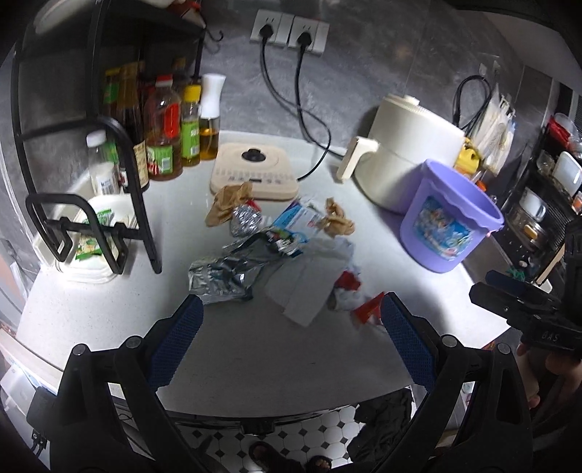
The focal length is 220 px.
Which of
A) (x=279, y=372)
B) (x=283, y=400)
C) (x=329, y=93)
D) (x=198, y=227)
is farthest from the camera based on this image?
(x=329, y=93)

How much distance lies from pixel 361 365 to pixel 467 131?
0.838m

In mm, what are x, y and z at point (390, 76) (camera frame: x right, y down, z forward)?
(277, -432, 456)

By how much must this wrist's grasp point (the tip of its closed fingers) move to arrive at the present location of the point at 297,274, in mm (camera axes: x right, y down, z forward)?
(9, 17, 151)

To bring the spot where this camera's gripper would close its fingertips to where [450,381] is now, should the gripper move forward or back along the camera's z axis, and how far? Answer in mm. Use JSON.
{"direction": "back", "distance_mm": 86}

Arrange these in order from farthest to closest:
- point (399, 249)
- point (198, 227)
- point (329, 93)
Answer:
point (329, 93) > point (399, 249) > point (198, 227)

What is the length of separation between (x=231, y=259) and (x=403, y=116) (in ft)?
1.379

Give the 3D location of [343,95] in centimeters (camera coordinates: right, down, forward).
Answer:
(14.1, -36.5, 49.7)

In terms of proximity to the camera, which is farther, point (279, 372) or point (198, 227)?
point (198, 227)

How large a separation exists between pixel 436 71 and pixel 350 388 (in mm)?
794

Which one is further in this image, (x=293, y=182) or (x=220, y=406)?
(x=293, y=182)

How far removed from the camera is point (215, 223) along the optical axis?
1.111 ft

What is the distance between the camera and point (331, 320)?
10.46 inches

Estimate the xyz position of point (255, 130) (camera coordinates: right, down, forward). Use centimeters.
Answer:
(-9.1, -27.4, 54.3)

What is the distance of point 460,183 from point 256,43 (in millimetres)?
568

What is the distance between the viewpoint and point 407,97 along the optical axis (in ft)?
1.245

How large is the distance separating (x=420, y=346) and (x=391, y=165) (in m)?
0.446

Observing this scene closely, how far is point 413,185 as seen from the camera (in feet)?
1.405

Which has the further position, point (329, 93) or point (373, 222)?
point (329, 93)

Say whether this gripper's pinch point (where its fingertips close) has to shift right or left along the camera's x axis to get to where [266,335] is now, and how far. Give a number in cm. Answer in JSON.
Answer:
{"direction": "left", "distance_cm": 2.7}

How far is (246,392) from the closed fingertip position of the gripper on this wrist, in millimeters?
143

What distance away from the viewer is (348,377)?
0.212 meters

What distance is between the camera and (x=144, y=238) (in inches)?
8.38

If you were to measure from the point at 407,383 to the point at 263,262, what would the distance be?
25.5 cm

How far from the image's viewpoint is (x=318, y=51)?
39.9 cm

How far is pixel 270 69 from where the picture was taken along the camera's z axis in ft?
1.420

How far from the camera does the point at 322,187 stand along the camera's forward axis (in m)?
0.510
